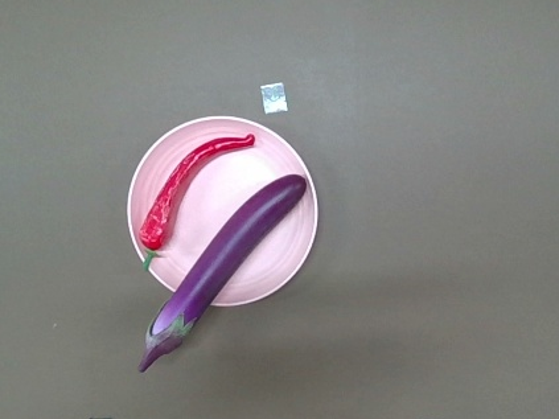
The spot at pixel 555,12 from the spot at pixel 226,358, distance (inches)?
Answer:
Around 20.2 inches.
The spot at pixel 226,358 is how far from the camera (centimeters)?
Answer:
It's 56.9 centimeters away.
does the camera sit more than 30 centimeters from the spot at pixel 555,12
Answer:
yes
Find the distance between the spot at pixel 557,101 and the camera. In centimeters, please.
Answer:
Approximately 54.0 centimeters.
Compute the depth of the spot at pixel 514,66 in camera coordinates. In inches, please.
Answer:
Depth: 21.3 inches.
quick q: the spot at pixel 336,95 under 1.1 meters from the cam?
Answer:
yes
